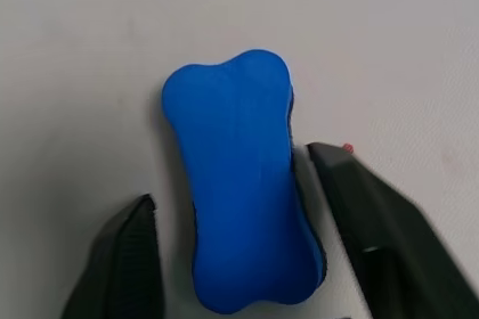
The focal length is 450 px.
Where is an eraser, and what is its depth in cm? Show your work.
Position in the image: (238, 195)
Edges: (221, 63), (264, 301)
Span in the image = √((264 − 221)² + (301 − 63)²) = 242 px
Physical span ≈ 7.4 cm
Depth = focal length × physical span ÷ span in the image = 450 × 7.4 ÷ 242 = 13.8 cm
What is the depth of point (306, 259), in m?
0.132
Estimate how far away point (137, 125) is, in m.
0.163
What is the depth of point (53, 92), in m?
0.167
